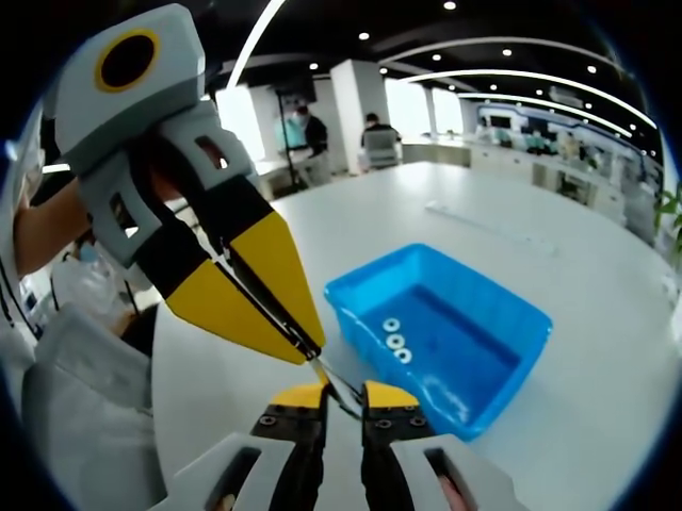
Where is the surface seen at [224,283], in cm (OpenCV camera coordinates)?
(-3.9, 0.5, 6.5)

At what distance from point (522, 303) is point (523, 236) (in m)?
0.276

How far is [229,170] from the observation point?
0.075 m

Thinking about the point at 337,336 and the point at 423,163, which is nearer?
the point at 337,336

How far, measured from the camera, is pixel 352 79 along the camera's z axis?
2.469 m

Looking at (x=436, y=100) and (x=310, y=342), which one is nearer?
(x=310, y=342)

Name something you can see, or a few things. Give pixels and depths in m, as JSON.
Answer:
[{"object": "blue container", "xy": [512, 367], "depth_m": 0.148}, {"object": "tweezers", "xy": [333, 386], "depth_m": 0.089}]

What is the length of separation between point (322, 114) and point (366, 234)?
3793mm

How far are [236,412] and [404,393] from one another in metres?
0.164

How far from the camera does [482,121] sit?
3207 millimetres

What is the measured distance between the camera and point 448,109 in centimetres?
387.8

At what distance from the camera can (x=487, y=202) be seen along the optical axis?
0.476 m

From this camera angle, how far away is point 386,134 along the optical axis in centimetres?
225.7

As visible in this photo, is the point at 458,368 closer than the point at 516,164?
Yes

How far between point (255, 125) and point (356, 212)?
3489 mm

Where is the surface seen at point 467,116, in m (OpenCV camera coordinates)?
(3.004, -3.741, 3.937)

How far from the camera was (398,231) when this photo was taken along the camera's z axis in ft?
1.308

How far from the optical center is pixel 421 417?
2.65 inches
